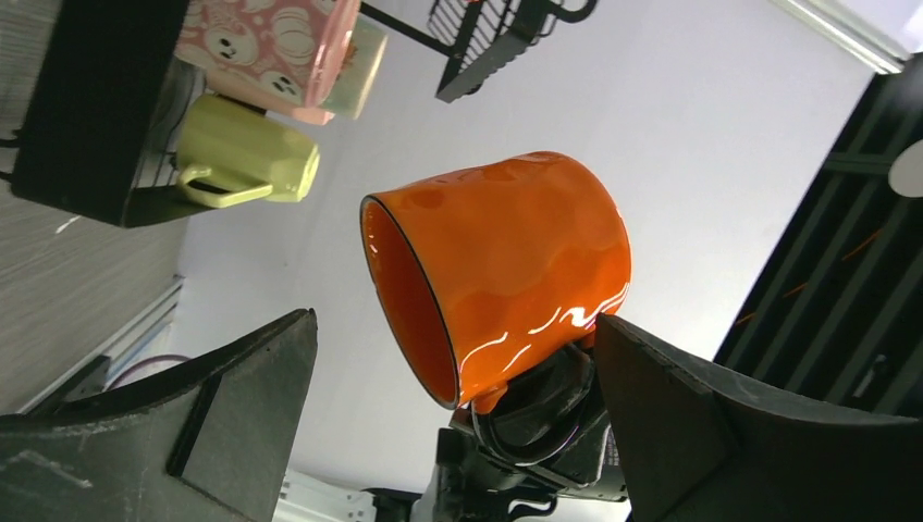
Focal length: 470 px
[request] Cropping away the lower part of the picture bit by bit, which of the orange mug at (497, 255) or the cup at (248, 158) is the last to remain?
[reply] The cup
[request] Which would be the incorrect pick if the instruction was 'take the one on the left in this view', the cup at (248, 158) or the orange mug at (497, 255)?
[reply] The orange mug
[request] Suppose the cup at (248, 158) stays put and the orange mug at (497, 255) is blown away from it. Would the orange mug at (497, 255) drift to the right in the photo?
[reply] Yes
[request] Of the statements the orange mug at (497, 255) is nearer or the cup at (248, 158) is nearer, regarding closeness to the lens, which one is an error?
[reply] The cup is nearer
